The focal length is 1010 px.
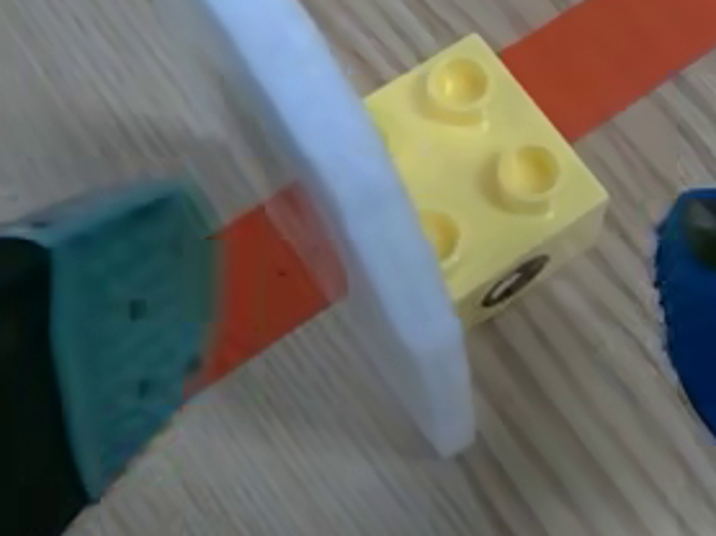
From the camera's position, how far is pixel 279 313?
0.505 feet

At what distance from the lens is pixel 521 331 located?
0.483 feet

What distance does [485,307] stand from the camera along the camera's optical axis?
5.57 inches

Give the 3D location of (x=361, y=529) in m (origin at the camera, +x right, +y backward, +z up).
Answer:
(0.001, -0.143, -0.036)

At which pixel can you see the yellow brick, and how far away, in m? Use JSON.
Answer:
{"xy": [490, 186], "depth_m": 0.132}

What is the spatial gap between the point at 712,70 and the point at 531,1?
0.105ft

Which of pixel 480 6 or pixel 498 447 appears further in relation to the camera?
pixel 480 6

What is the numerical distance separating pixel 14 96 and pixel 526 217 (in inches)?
3.56

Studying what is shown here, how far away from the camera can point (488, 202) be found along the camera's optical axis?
13.1cm

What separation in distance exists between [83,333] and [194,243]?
2.4 cm

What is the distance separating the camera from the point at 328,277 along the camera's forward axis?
148mm

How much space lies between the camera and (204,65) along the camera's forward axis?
16.3 cm

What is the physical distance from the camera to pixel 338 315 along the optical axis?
0.500 feet

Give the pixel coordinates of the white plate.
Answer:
(297,135)

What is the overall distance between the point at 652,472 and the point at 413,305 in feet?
0.189

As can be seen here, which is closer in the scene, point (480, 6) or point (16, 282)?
point (16, 282)

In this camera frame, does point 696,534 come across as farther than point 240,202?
No

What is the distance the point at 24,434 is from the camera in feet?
0.353

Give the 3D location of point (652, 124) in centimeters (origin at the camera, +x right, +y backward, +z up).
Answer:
(4.6, -15.3, 2.2)
